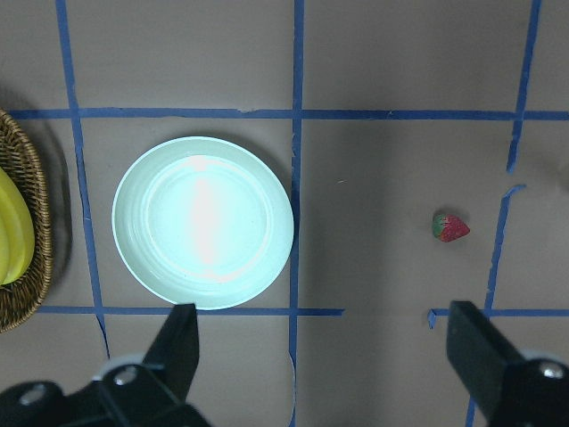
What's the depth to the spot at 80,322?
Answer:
In camera coordinates, the spot at 80,322 has a depth of 51.9 cm.
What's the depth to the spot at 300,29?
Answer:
In camera coordinates, the spot at 300,29 has a depth of 42.0 cm.
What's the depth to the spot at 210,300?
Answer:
In camera coordinates, the spot at 210,300 has a depth of 48.8 cm.
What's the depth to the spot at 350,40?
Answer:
In camera coordinates, the spot at 350,40 has a depth of 42.3 cm.
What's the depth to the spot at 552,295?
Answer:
In camera coordinates, the spot at 552,295 has a depth of 50.1 cm.
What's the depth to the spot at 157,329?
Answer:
In camera coordinates, the spot at 157,329 has a depth of 52.0 cm.
